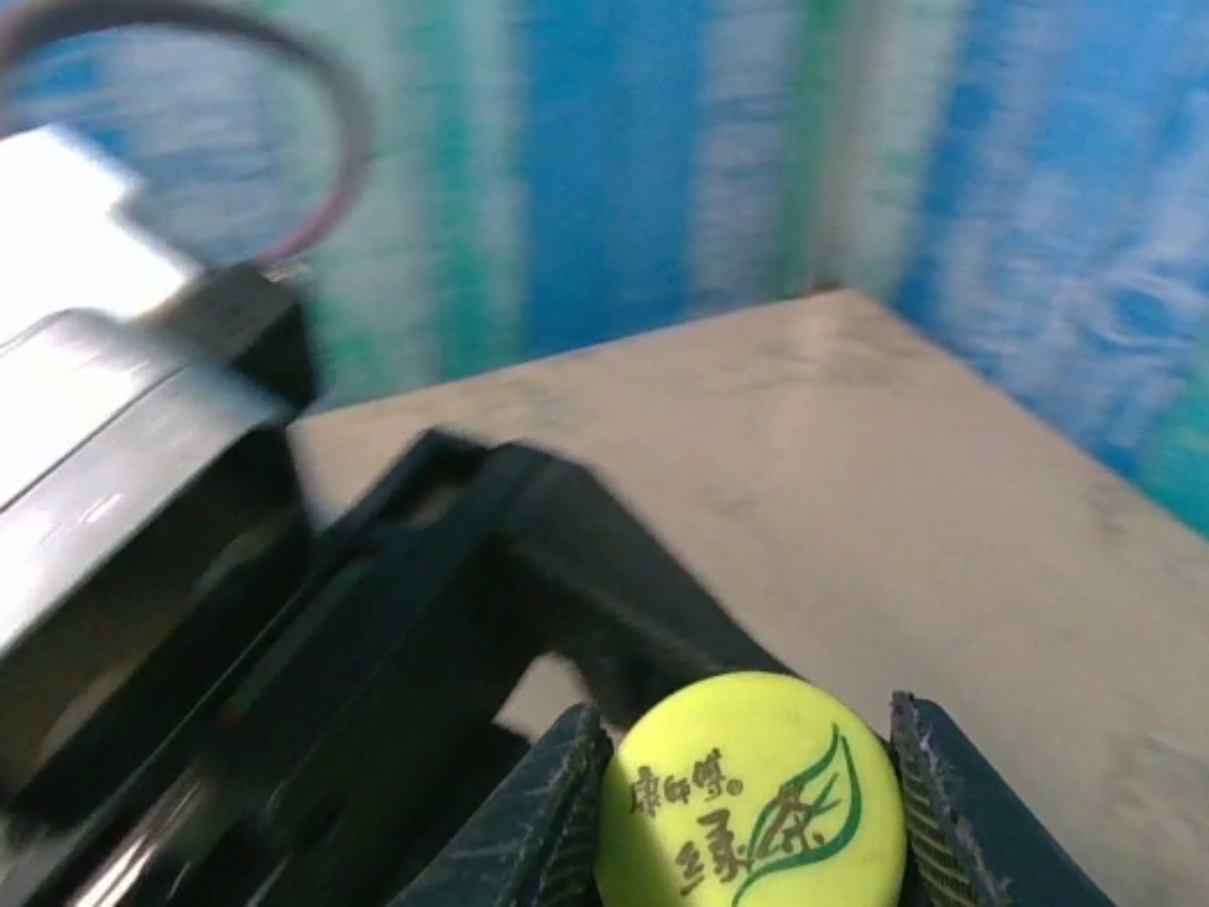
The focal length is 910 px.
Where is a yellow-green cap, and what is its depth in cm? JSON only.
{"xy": [751, 861], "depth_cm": 7.8}
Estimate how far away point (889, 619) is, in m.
0.54
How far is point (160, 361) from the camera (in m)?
0.08
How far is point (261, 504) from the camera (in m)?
0.10
